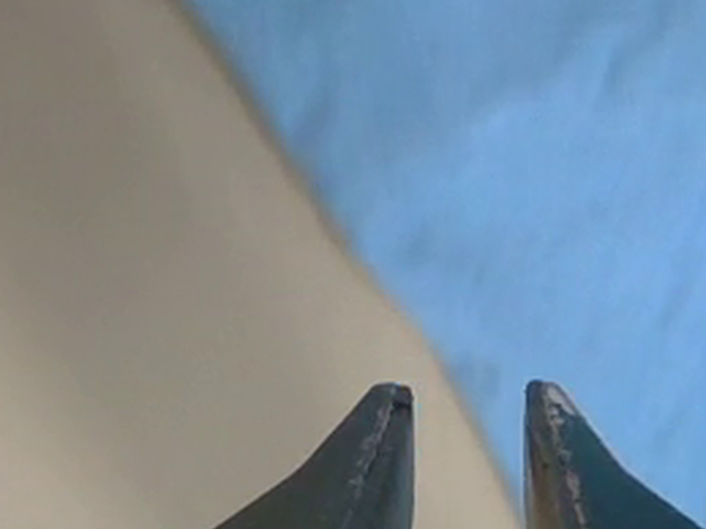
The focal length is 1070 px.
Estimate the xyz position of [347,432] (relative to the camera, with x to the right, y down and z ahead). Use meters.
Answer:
(0.000, 0.019, 0.123)

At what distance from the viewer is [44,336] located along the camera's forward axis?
0.902ft

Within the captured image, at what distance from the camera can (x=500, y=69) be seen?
0.249m

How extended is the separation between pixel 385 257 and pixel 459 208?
22 millimetres

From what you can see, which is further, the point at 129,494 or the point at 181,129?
the point at 129,494

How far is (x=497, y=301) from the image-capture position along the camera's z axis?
26.9cm

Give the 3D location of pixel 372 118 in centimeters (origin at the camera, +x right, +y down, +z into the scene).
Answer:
(0.5, -3.4, 24.9)

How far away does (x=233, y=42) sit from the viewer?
23.8 centimetres

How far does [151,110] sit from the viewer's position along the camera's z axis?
0.254m

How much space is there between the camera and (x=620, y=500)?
0.321 ft

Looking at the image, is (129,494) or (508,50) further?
(129,494)

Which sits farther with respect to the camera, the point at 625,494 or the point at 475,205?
the point at 475,205

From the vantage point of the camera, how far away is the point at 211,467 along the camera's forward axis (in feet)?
0.954

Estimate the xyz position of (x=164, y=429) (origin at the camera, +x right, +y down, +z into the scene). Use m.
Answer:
(-0.049, 0.043, 0.286)

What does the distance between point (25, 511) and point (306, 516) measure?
218mm

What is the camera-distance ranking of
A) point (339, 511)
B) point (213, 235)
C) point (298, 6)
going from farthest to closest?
1. point (213, 235)
2. point (298, 6)
3. point (339, 511)

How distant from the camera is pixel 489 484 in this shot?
0.295 meters

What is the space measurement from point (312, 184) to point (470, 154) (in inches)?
1.51

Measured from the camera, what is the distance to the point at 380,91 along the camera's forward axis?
24.7cm

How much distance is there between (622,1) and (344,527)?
18.4cm

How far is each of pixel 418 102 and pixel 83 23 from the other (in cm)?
7.8

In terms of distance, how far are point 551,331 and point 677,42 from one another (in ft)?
0.260

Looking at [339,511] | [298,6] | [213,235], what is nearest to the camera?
[339,511]
